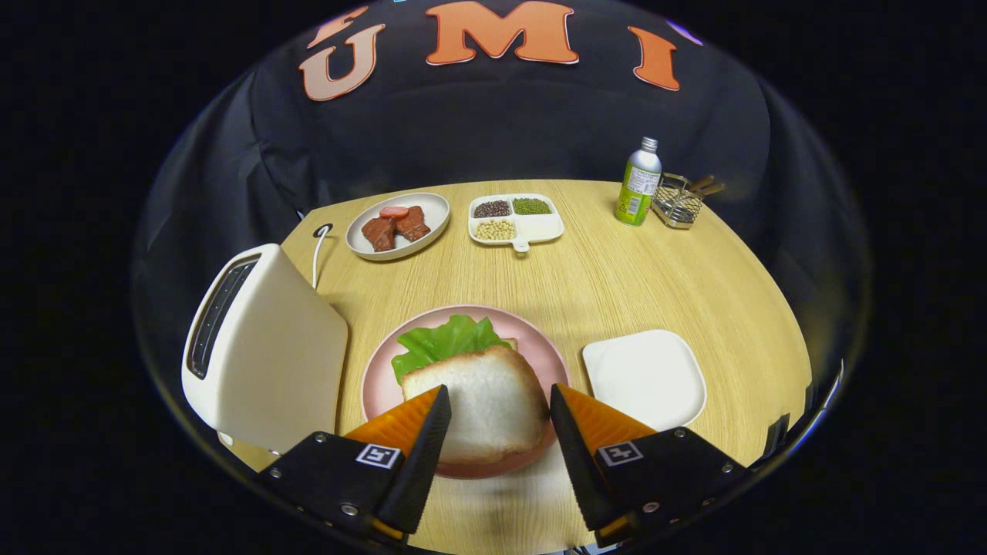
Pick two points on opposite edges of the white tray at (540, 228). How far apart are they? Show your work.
Physical size ~ 17.0 cm
Edges: (467, 223), (562, 223)
Size in pixels = 562 - 467 = 95 px
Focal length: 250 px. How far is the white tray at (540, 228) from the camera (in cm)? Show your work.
Distance = focal length * physical size / size in pixels = 250 * 17.0 / 95 = 44.7 cm
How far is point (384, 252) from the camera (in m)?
0.368
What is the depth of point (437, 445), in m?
0.100
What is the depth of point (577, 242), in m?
0.415
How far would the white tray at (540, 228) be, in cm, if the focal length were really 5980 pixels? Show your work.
Distance = focal length * physical size / size in pixels = 5980 * 17.0 / 95 = 1070.1 cm
